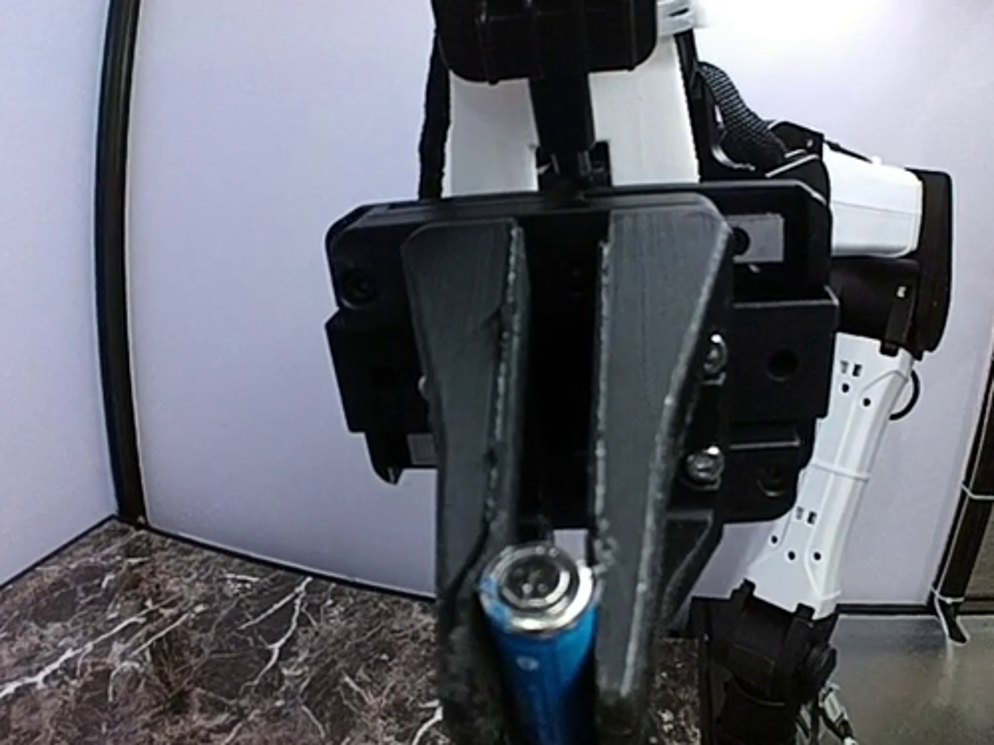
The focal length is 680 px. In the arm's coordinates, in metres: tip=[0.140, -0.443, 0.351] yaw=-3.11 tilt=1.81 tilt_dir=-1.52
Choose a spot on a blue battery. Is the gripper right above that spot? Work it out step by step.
Blue battery: pixel (534, 590)
Going straight down, the gripper lands at: (563, 695)
Error right in the picture ≈ -0.005 m
Error up in the picture ≈ -0.027 m (as if seen from straight overhead; perspective puts the point's pixel above the landing spot)
Picture right, in the arm's axes = (cos(yaw), sin(yaw)) = (cos(-3.11), sin(-3.11)) = (-1.000, -0.032)
Picture up, in the arm's axes = (-sin(yaw), cos(yaw)) = (0.032, -1.000)
Move = error right × picture right + error up × picture up = -0.005 × (-1.000, -0.032) + (-0.027) × (0.032, -1.000) = (0.004, 0.027) m
New position = tip + move = (0.140, -0.443) + (0.004, 0.027) = (0.144, -0.416) m
Distance to move = √(0.004² + 0.027²) = 0.027 m
Lined up (within 0.02 m)? 0.027 ≥ 0.02, so no
